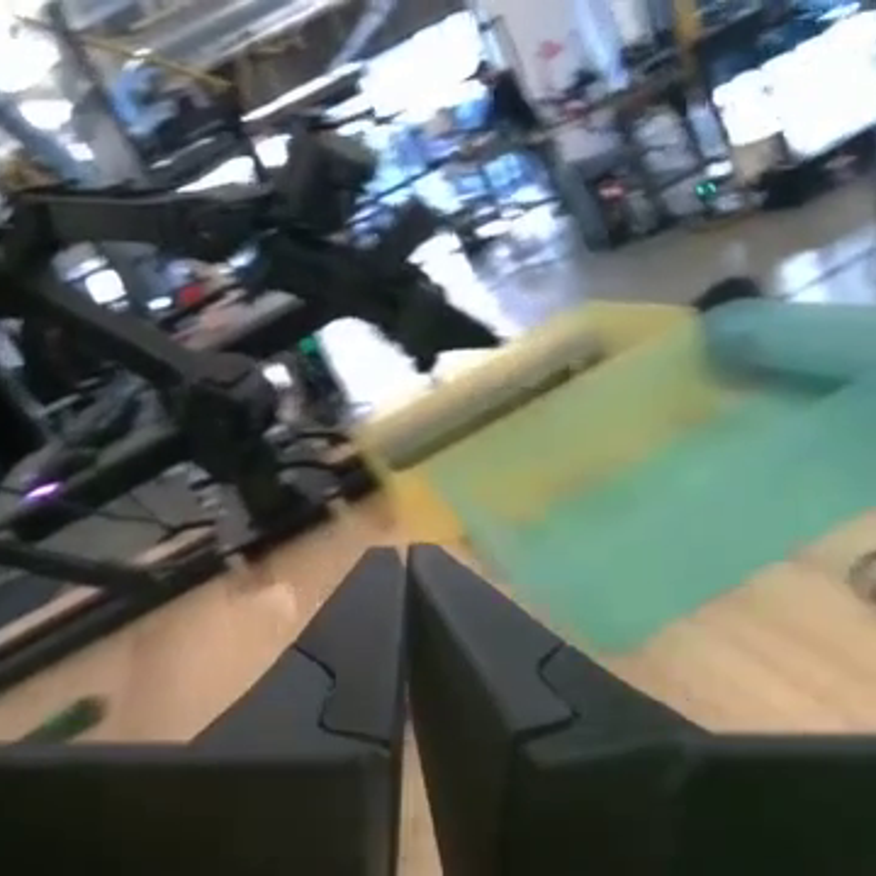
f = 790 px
For alignment with the teal bin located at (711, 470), what lateral step should the arm take? Measure in centimeters. Digits only. Use signs: + is right.
+16.6
Going 20 centimeters along the direction the fingers point: short of the teal bin still? Yes or no?
Yes
